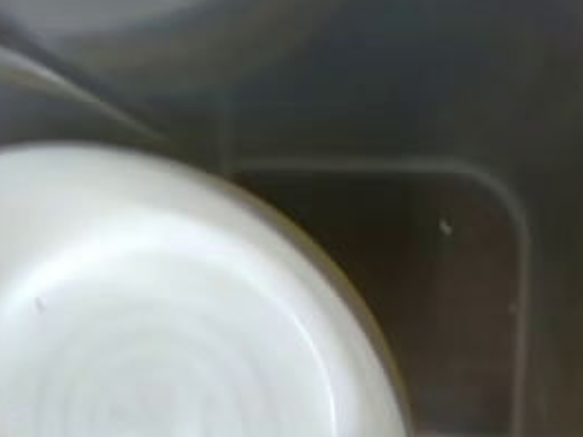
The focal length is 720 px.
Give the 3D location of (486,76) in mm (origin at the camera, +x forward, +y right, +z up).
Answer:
(178, 48, 34)

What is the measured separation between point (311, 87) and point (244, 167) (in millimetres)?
26

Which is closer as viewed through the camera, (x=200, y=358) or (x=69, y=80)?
(x=200, y=358)

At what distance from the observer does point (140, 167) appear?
0.423 feet

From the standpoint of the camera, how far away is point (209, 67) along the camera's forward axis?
185 mm

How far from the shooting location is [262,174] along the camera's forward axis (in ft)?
0.600

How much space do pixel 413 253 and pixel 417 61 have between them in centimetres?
4.7

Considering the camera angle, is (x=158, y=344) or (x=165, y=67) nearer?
(x=158, y=344)

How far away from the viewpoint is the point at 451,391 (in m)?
0.175

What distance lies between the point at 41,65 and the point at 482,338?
0.433ft

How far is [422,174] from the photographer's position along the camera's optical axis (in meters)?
0.179

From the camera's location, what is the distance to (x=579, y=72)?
17.6 cm

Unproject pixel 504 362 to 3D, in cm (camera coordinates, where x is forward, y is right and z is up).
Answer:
(17.4, 5.3, -3.6)

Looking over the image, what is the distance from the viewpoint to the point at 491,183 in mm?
176

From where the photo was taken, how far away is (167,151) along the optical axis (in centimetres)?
18.5

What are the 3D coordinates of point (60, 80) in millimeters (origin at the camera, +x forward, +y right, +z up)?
(190, -59, 35)

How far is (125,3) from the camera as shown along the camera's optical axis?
0.189m

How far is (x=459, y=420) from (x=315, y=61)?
0.096m

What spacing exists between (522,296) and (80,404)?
0.355ft

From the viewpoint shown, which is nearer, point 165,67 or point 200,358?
point 200,358
